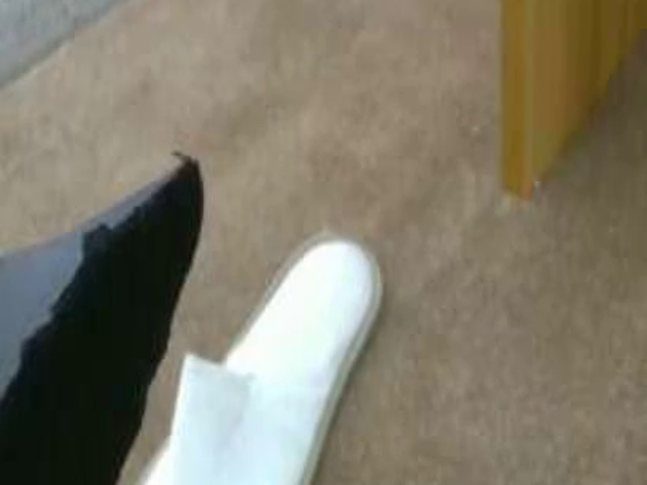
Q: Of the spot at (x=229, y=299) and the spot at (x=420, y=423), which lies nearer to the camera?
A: the spot at (x=420, y=423)
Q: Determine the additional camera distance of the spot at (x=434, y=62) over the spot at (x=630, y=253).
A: 21.0 cm
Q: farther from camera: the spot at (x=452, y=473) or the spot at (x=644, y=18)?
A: the spot at (x=644, y=18)
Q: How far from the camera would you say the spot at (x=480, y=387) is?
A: 55.2 cm
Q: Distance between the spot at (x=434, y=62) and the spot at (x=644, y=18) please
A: 23.3 cm
